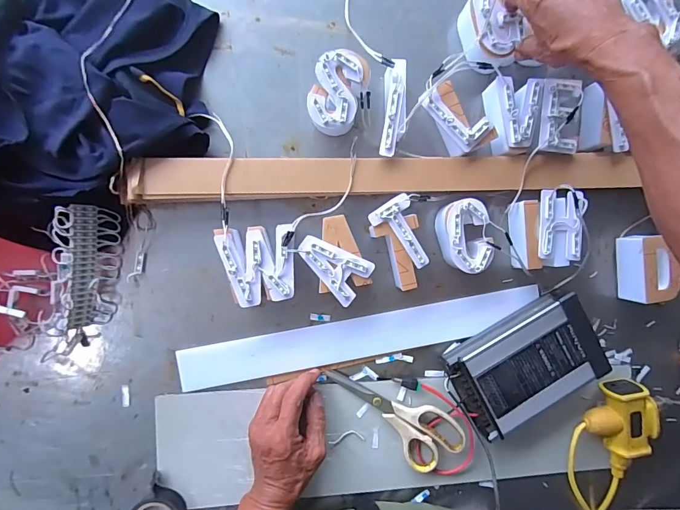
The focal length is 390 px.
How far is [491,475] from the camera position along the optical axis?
1.541ft

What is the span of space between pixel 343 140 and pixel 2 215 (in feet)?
1.190

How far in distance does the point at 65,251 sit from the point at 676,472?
2.705 ft

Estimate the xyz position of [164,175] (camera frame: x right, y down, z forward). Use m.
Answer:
(-0.190, -0.087, 0.440)

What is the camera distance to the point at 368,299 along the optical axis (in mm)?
481

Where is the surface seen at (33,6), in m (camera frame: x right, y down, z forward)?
(-0.323, -0.264, 0.436)

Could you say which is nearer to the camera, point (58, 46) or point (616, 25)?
point (616, 25)

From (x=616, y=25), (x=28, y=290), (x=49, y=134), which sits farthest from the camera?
(x=28, y=290)

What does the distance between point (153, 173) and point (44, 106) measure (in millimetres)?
119

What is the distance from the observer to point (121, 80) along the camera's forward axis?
42.2cm

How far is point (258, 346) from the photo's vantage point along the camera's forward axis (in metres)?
0.472

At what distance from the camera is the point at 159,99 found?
433 millimetres

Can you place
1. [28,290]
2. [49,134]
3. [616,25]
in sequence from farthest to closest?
[28,290], [49,134], [616,25]

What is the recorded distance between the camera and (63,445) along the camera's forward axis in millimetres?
468

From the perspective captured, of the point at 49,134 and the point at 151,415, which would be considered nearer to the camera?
the point at 49,134

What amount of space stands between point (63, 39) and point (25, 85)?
64 mm

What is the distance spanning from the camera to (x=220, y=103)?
0.469m

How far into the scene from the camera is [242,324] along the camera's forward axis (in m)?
0.474

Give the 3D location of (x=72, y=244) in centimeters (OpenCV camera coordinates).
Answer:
(-27.9, -1.1, 43.0)

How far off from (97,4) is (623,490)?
907mm

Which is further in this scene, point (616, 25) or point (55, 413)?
point (55, 413)

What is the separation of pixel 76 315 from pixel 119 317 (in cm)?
4.0

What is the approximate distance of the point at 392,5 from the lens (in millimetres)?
474
